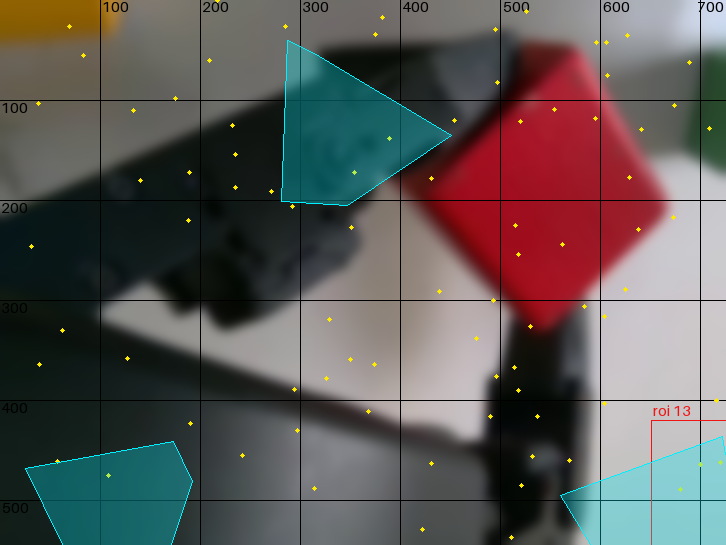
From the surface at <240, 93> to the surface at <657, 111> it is 17.6 cm.
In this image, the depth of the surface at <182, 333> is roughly 27.3 cm.
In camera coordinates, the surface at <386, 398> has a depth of 32.3 cm.
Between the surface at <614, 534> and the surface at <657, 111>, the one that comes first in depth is the surface at <657, 111>.
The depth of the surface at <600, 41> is 24.8 cm.
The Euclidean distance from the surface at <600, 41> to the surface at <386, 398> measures 19.2 cm.
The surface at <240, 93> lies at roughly 22.9 cm from the camera.
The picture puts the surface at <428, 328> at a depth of 30.7 cm.
